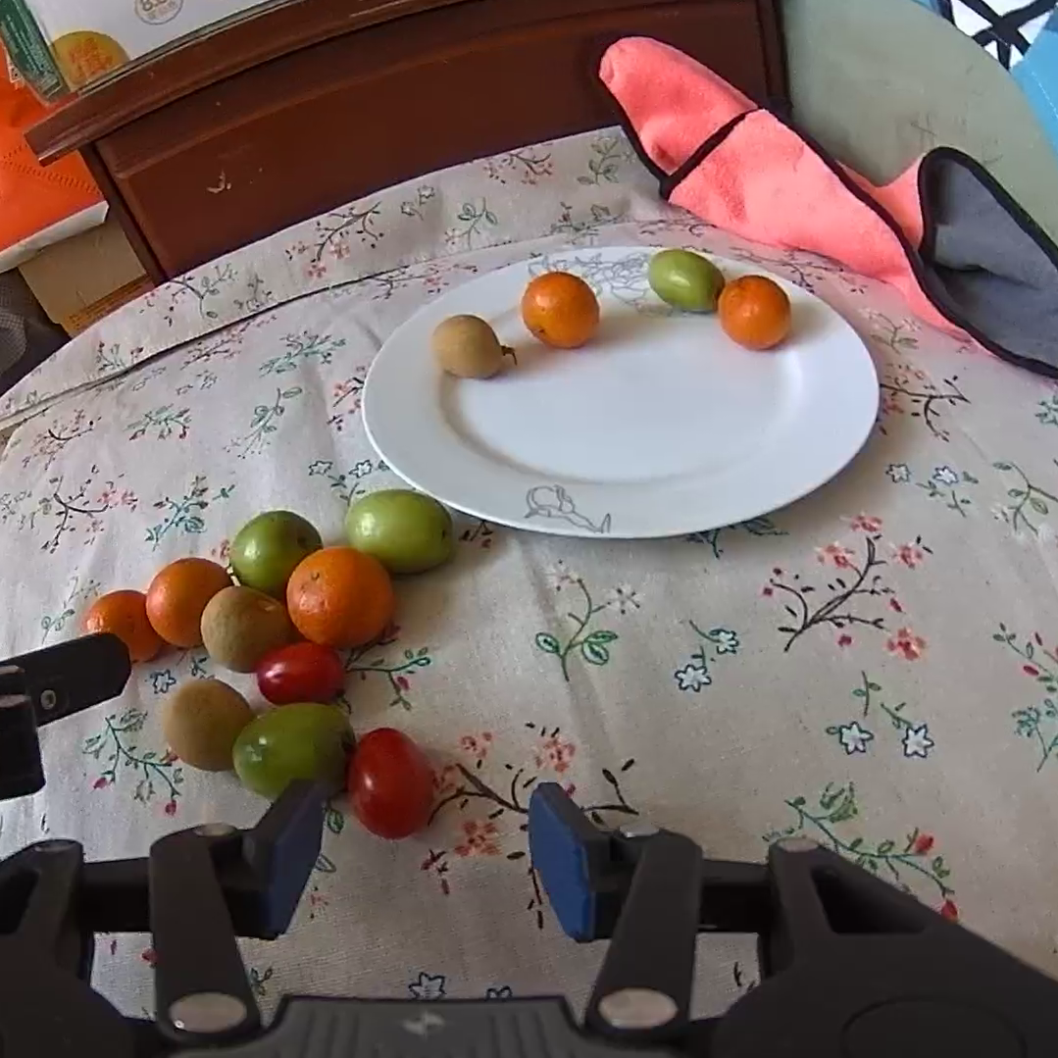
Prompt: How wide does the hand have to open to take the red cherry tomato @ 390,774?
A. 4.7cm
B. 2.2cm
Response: B

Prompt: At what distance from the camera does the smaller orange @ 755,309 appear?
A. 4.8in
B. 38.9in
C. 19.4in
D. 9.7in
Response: D

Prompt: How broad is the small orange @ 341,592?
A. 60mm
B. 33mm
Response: B

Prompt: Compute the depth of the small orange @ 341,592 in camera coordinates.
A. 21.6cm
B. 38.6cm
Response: A

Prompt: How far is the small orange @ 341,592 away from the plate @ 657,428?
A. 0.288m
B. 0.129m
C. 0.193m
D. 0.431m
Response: B

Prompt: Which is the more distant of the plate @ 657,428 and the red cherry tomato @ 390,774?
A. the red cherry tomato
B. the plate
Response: B

